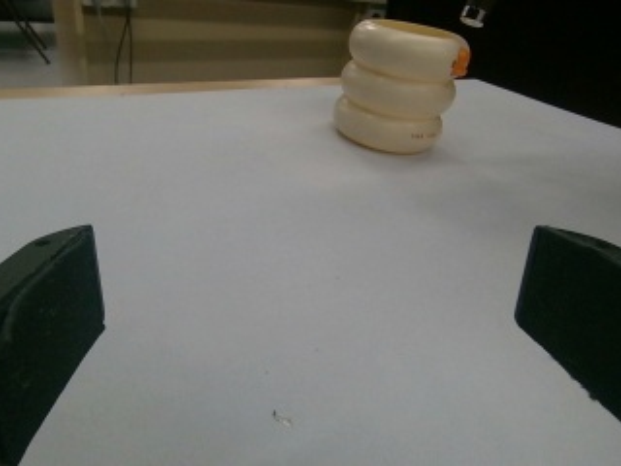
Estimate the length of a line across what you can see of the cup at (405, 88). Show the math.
True size ≈ 9.8 cm
Endpoints: (341, 75), (453, 99)
Size in pixels = √((453 − 341)² + (99 − 75)²) = 115 px
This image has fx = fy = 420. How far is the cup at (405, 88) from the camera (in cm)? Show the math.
Depth = focal length × true size / size in pixels = 420 × 9.8 / 115 = 35.8 cm
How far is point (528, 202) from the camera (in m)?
0.34
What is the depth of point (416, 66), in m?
0.34
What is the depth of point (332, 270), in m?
0.23
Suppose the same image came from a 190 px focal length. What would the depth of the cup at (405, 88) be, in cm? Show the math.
Depth = focal length × true size / size in pixels = 190 × 9.8 / 115 = 16.2 cm
